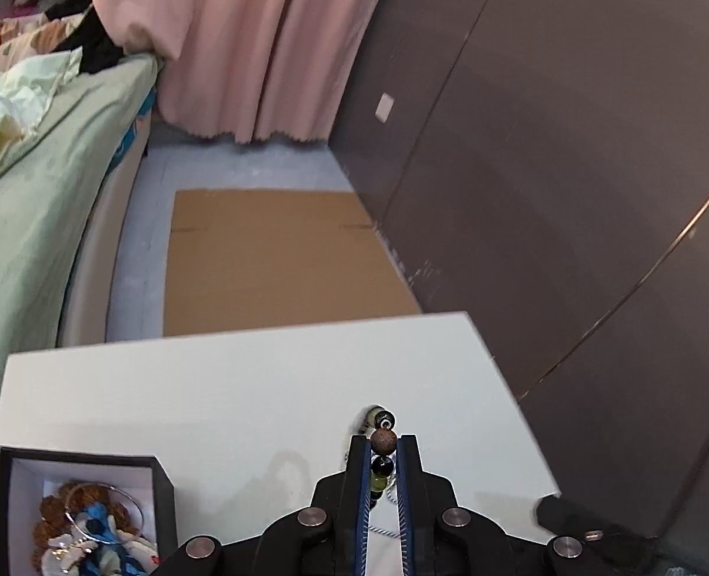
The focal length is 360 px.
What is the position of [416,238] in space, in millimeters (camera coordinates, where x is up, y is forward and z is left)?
(148, 1047, -180)

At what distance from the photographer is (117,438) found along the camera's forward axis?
0.191 meters

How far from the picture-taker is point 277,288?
37.28 inches

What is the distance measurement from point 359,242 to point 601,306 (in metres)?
0.793

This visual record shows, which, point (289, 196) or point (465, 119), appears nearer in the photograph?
point (465, 119)

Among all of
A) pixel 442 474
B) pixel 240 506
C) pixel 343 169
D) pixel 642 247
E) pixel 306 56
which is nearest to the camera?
pixel 240 506

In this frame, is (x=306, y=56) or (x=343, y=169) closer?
(x=306, y=56)

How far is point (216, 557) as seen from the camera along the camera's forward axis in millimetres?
52

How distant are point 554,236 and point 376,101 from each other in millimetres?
923

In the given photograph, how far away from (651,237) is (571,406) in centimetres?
35.0

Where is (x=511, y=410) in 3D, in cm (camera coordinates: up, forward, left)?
(-10.8, 29.2, -14.3)

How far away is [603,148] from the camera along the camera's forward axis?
0.506m

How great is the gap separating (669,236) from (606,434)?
364mm

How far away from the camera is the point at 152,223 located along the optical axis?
1.010 metres

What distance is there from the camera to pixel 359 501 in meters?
0.075

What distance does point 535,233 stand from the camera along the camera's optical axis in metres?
0.665

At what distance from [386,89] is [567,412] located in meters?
1.178

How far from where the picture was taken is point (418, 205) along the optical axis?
1.033 metres

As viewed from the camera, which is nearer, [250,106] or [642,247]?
[642,247]

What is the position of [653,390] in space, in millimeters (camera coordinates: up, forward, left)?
(-141, 418, -482)

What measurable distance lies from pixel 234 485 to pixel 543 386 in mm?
640

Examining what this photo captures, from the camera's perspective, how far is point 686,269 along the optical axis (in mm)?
378

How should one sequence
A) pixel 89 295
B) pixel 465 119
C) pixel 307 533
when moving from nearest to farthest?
pixel 307 533
pixel 89 295
pixel 465 119
